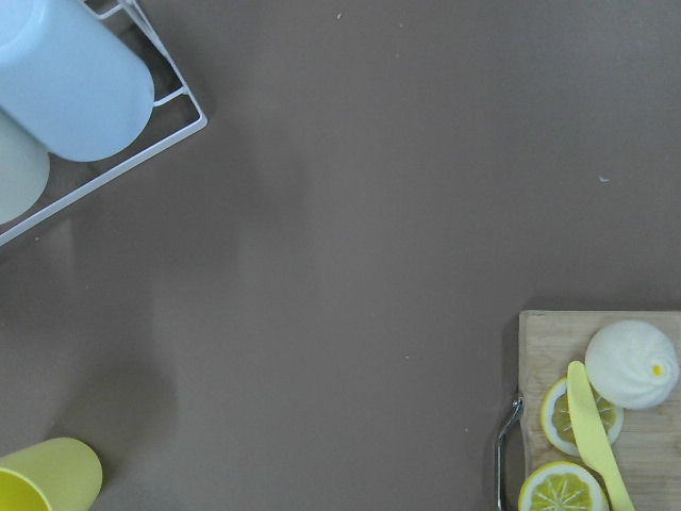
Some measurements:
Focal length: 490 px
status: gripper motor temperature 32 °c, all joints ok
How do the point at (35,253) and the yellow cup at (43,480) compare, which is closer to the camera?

The closer one is the yellow cup at (43,480).

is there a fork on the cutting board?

no

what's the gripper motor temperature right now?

the gripper motor is at 32 °c.

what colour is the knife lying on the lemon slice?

the knife is pale yellow.

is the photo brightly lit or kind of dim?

kind of dim

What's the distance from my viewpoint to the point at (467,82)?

It's about 36.4 cm away.

